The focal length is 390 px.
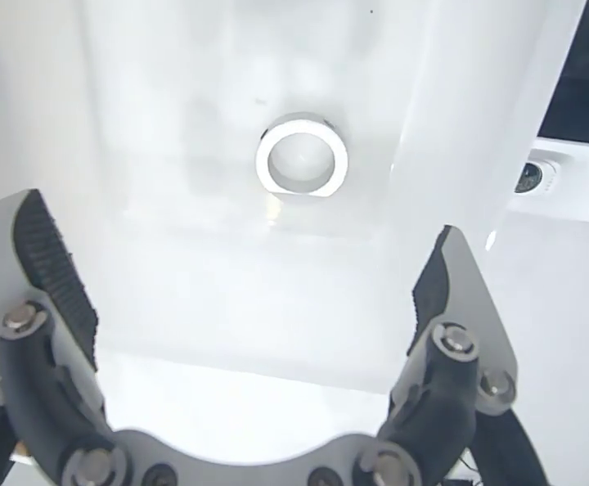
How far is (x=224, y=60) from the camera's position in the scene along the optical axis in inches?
7.63

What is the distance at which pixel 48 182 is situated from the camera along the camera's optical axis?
9.38 inches

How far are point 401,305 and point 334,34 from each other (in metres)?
0.18

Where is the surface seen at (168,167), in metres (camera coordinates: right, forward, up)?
(-0.077, 0.230, 0.046)

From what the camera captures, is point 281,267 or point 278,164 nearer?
point 278,164

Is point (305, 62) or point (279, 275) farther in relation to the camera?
point (279, 275)

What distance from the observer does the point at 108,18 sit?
18.2 centimetres

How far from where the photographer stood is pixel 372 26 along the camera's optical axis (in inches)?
7.22

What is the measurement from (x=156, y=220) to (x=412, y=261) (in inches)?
6.60

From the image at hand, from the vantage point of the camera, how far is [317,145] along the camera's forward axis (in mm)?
213

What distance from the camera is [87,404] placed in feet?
0.24

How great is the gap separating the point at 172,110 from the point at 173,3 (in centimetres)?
5.5

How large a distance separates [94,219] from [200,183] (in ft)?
0.28

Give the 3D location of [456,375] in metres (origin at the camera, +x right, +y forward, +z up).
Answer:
(0.032, 0.084, -0.026)

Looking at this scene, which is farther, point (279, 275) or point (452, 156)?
point (279, 275)

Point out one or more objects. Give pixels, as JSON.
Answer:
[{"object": "loose metal ring", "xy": [303, 164]}]

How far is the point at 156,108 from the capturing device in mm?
209

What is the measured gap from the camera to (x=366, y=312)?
0.28 meters
